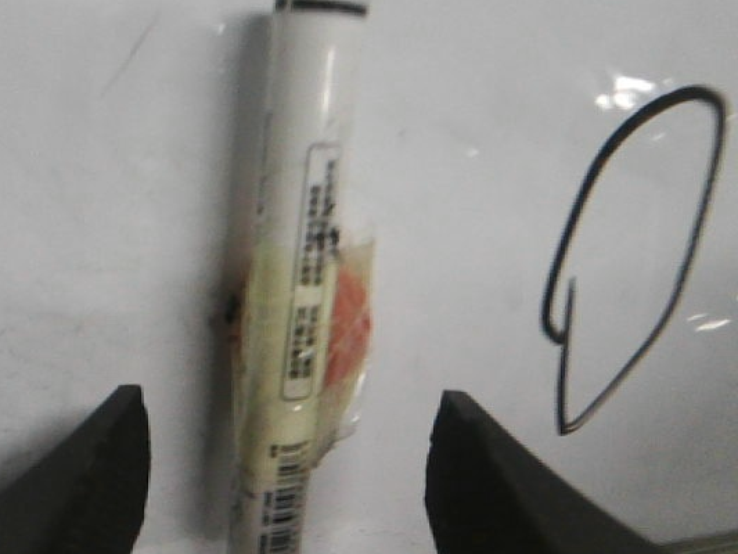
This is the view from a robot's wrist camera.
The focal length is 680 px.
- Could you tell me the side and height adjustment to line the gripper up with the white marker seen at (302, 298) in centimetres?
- 0.2 cm to the right, then 2.4 cm up
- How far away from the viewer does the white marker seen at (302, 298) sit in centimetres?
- 11.2 cm
